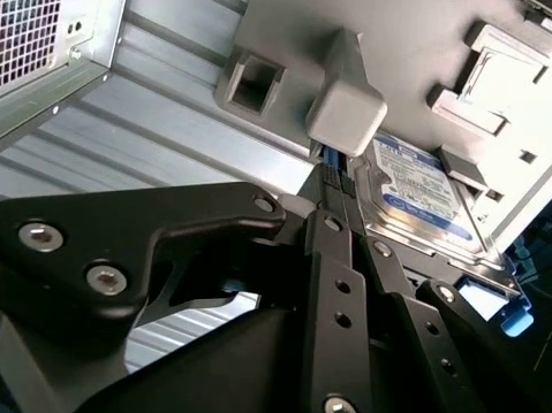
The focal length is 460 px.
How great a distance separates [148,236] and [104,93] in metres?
0.309

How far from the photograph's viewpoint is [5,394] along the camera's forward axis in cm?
8.2

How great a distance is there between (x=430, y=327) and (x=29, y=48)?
0.254 m

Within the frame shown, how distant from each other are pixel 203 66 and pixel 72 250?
28.9 centimetres

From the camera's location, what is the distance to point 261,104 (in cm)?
31.6

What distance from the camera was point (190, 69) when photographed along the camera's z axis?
0.344 meters

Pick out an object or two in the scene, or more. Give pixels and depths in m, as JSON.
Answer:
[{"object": "grey plate", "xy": [420, 22], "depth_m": 0.305}, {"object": "disk", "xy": [424, 188], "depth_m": 0.283}]

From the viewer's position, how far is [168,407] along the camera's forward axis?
0.062 meters

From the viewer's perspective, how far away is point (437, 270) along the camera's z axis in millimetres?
225

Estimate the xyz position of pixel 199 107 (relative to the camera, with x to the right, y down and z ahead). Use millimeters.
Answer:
(-58, -76, 358)

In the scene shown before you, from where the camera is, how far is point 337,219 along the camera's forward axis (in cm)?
13.1

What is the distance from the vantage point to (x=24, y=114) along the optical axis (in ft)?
0.821

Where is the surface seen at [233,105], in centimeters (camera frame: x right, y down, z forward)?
(-2.8, -6.7, 30.8)

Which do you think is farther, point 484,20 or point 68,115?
point 68,115

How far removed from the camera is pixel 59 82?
0.945 ft

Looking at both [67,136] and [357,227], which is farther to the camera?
[67,136]

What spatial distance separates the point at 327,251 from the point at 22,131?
0.673 ft

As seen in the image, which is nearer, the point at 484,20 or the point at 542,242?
the point at 484,20
